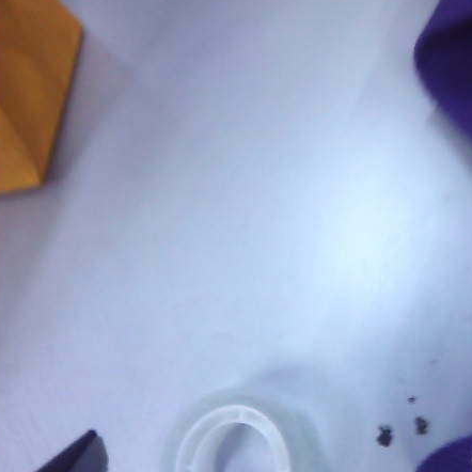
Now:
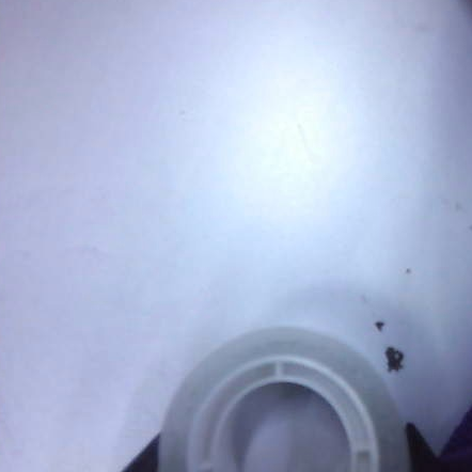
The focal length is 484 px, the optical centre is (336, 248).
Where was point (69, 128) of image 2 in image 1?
[227, 280]
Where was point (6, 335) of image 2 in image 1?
[176, 406]
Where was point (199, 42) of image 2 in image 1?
[305, 231]
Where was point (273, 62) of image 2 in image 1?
[348, 243]
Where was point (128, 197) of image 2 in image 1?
[256, 323]
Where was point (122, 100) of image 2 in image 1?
[258, 264]
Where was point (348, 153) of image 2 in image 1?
[391, 301]
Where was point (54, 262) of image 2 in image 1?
[209, 361]
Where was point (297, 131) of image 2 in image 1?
[360, 286]
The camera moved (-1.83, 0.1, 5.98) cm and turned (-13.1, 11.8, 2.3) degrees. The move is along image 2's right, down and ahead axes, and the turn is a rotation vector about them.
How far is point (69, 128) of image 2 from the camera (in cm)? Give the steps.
Same point in image 1: (227, 280)
Lens distortion: small
Corrected for the turn = (227, 280) rotated by (13.1, -11.8, -2.3) degrees = (113, 173)
Shift in y = 173 - 128 = 45 px
Pixels from centre = 173 - 248 = -75 px
Depth = (focal length * move down - pixels from centre * move ahead) / shift = (484 * 0.1 - (-75) * 5.98) / 45 = (48.4 - (-448.5)) / 45 = 496.9 / 45 = 11.0 cm
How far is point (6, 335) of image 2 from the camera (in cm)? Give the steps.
Same point in image 1: (176, 406)
Lens distortion: small
Corrected for the turn = (176, 406) rotated by (13.1, -11.8, -2.3) degrees = (72, 307)
Shift in x = 72 - 6 = 66 px
Pixels from centre = 72 - 336 = -264 px
Depth = (focal length * move right - pixels from centre * move ahead) / shift = (484 * (-1.83) - (-264) * 5.98) / 66 = (-885.72 - (-1578.72)) / 66 = 693 / 66 = 10.5 cm
